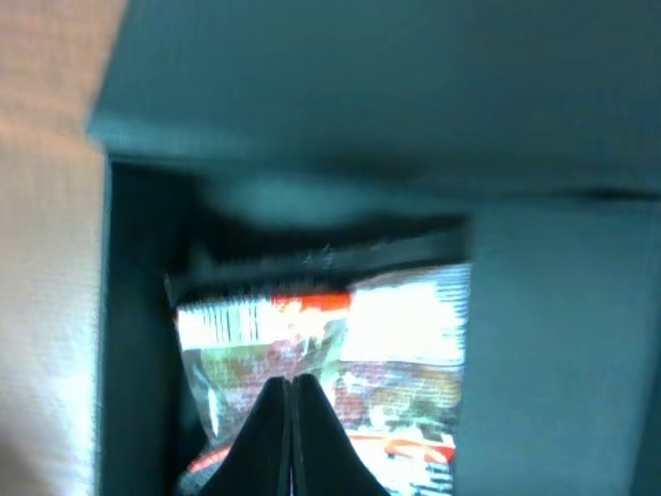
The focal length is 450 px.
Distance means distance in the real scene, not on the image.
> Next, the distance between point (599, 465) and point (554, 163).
6.1 inches
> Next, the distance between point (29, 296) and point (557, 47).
8.7 inches
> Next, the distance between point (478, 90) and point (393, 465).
5.9 inches
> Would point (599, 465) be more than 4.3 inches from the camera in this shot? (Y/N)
Y
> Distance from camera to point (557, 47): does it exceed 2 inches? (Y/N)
Y
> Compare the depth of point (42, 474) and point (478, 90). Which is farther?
point (42, 474)
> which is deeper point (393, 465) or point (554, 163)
point (393, 465)
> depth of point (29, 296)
7.5 inches
